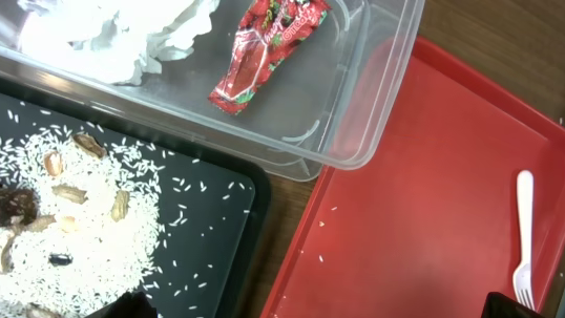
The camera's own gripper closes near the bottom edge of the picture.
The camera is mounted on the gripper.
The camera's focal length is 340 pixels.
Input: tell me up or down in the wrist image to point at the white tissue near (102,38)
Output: up
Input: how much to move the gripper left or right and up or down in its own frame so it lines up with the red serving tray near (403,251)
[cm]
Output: right by 8.6 cm, then down by 13.6 cm
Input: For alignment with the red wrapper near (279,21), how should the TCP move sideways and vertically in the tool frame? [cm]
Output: left by 3.3 cm, then up by 7.4 cm
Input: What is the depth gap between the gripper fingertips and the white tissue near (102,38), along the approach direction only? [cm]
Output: ~20.4 cm
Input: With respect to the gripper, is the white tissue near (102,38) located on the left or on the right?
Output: left
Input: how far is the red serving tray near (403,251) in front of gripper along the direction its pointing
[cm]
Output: ~21.3 cm
